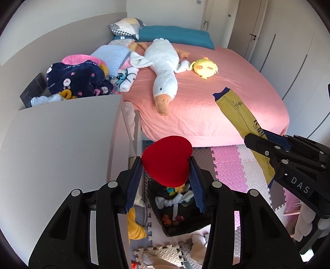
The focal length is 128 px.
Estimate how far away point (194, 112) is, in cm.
72.6
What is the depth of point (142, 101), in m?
0.670
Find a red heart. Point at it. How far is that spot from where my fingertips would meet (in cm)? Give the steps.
Where the fingertips would meet: at (165, 165), depth ≈ 13.1 cm
Red heart: at (167, 160), depth ≈ 10.4 cm
Forward = object depth - fingertip depth = 10.4 - 13.1 = -2.7 cm
Right of the fingertips ≈ 0.2 cm
Down from the fingertips ≈ -1.1 cm
Distance = √(forward² + right² + down²) = √((-2.7)² + 0.2² + (-1.1)²) = 2.9 cm
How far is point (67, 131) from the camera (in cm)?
20.6
